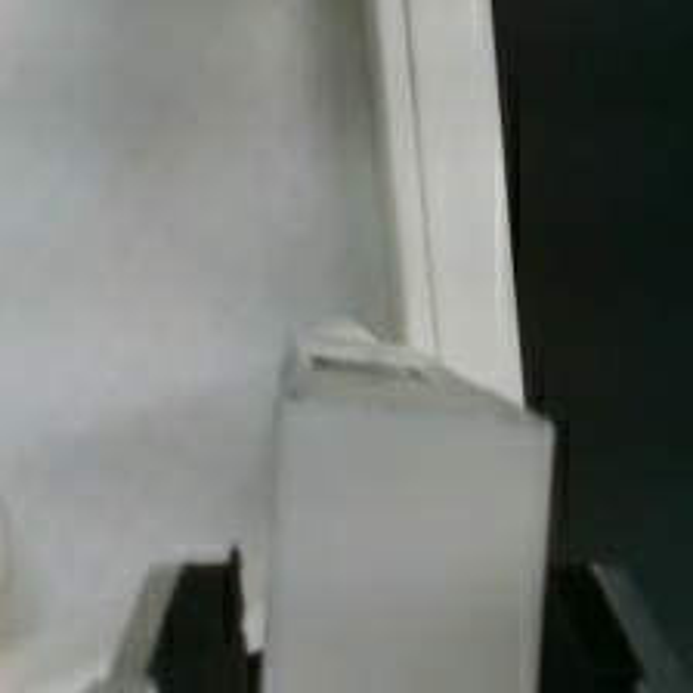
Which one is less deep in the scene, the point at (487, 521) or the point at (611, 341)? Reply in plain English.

Should be the point at (487, 521).

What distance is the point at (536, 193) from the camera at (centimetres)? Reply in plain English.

Close to 15.2 cm.

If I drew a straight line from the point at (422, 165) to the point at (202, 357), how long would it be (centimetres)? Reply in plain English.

approx 7.2 cm

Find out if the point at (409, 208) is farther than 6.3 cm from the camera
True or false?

true

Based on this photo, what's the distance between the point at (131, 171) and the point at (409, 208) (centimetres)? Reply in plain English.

Around 8.1 cm, point to point.

